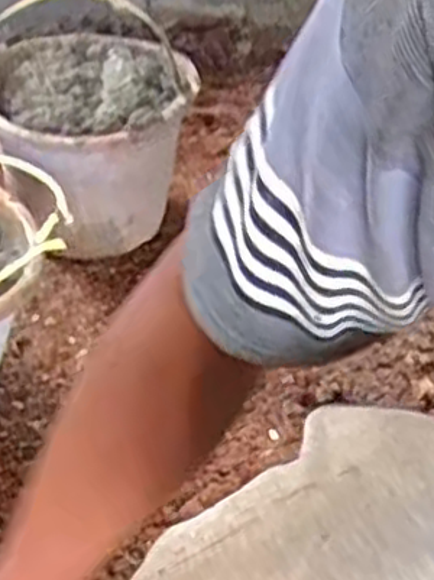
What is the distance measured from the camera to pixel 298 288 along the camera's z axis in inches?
13.74

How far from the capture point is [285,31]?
1691 mm

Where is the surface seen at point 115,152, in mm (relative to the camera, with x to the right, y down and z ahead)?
(-107, -142, 942)

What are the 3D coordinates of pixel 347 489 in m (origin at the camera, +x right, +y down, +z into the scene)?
(0.038, 0.059, 0.270)

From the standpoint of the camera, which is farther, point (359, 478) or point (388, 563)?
point (359, 478)

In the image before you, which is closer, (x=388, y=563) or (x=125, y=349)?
(x=388, y=563)

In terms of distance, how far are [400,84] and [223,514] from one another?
139mm

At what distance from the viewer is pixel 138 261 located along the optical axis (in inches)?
41.91

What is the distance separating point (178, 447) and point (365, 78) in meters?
0.26

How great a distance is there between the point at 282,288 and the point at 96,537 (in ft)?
0.66

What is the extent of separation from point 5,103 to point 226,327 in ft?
2.20

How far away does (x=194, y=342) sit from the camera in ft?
1.54

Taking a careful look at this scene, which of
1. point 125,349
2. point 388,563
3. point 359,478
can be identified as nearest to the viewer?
point 388,563

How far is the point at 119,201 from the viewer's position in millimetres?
993

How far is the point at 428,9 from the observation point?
243mm

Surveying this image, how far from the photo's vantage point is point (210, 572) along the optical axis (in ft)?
0.83

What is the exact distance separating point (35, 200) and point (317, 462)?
28.12 inches

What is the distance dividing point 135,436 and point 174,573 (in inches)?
8.27

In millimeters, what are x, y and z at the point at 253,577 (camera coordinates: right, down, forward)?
(10, 78, 243)

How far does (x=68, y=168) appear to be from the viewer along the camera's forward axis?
3.047 feet

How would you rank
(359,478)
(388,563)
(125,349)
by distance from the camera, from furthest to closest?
(125,349), (359,478), (388,563)

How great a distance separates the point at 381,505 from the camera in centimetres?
26.1
